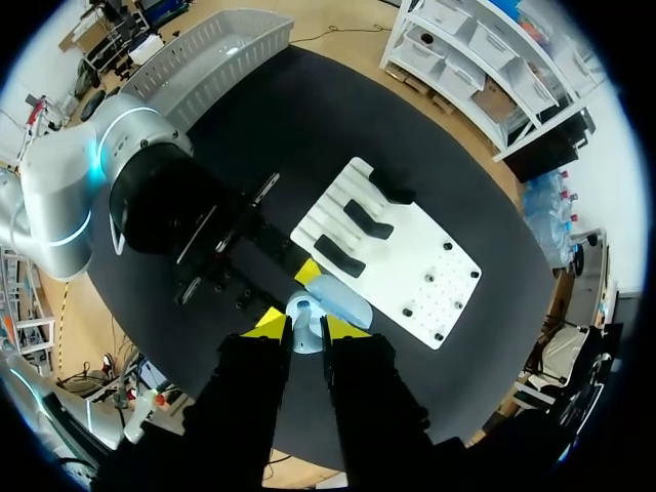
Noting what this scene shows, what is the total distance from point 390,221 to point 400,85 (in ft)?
4.97

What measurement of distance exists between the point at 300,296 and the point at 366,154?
10.26 inches

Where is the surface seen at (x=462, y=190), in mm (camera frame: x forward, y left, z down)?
(314, -263, -87)

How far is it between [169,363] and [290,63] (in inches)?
23.70

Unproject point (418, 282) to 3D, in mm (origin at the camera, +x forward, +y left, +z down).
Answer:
(288, -152, 63)

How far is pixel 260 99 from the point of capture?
1.033 ft

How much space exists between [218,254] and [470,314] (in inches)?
15.40

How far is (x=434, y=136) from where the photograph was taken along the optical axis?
0.32 m

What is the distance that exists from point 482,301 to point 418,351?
153 mm

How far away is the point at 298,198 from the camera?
29.9 centimetres

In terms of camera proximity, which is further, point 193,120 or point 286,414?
point 193,120

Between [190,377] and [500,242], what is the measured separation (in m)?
0.61

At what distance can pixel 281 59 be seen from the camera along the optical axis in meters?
0.33

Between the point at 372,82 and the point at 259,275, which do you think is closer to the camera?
the point at 259,275

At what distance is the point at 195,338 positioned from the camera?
0.27 meters

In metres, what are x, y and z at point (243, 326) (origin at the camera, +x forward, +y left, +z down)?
(0.276, 0.100, 0.123)

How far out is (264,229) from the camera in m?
0.15

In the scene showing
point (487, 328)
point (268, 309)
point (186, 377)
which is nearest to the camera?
point (268, 309)

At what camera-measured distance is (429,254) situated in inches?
11.53

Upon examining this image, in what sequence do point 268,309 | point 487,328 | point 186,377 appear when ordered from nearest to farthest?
point 268,309
point 186,377
point 487,328

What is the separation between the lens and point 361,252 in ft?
0.95

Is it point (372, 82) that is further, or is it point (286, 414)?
point (372, 82)

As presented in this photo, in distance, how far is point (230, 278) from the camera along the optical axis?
0.490 feet
